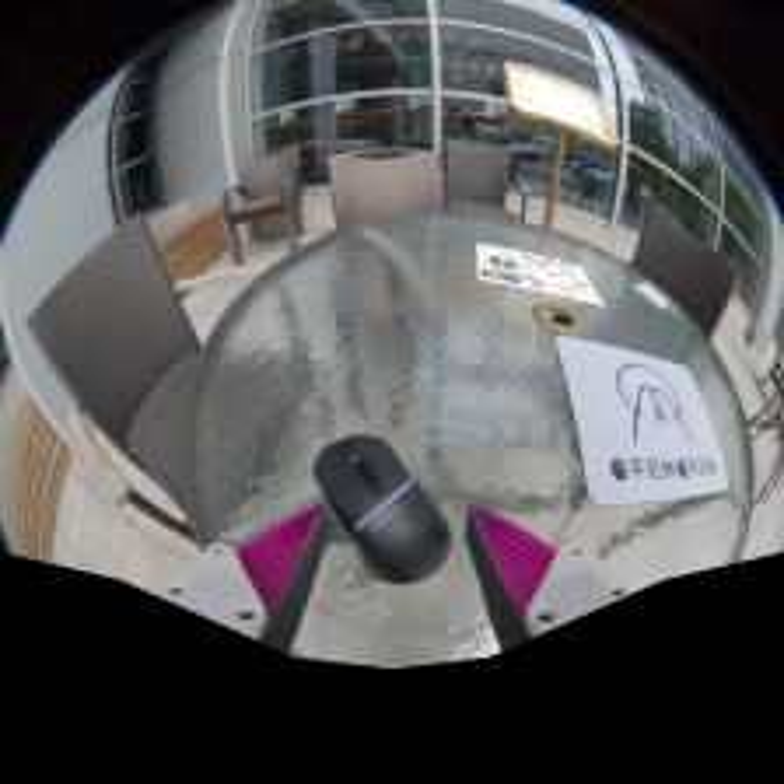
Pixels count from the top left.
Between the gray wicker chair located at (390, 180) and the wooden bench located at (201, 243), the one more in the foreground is the gray wicker chair.
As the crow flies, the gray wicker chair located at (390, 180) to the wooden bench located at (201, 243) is 212cm.
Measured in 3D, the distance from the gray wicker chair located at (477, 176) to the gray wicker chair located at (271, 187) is 181cm.
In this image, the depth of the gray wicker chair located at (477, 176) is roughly 189cm.
